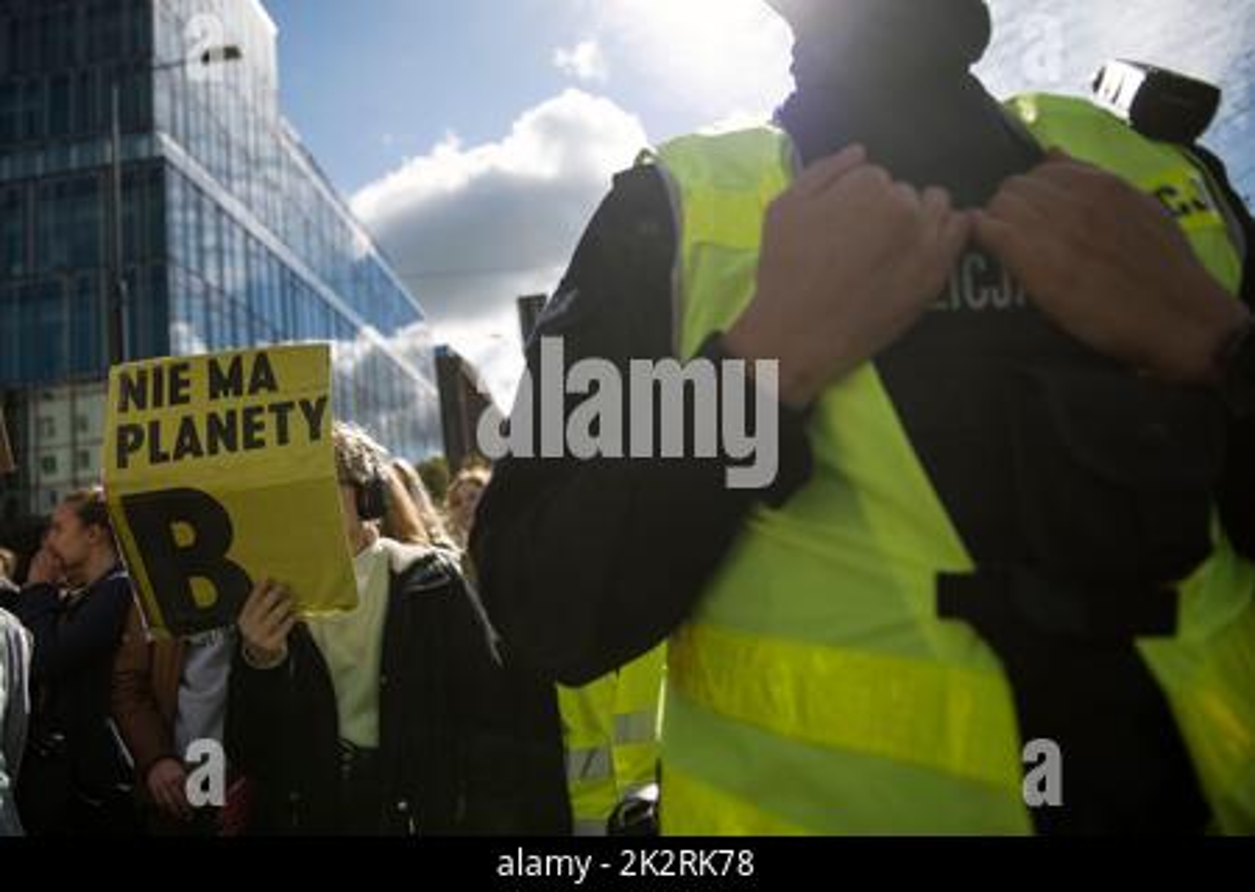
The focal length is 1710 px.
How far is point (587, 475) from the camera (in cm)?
171.3
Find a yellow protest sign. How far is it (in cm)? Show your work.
Location: (227, 483)
Opposite edges: (210, 358), (238, 614)
Span in pixels = sqrt((238 - 210)^2 + (614 - 358)^2) = 258 px
Real span: about 42.0 cm
Distance from the camera = focal length * real span / span in pixels = 1710 * 42.0 / 258 = 278.4 cm
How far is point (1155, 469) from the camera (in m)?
1.643
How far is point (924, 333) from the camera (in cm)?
169.0
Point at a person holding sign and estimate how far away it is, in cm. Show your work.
Location: (389, 695)
Opposite edges: (288, 528), (472, 832)
Span in pixels = sqrt((472 - 288)^2 + (832 - 528)^2) = 355 px
Real span: about 64.9 cm
Distance from the camera = focal length * real span / span in pixels = 1710 * 64.9 / 355 = 312.6 cm
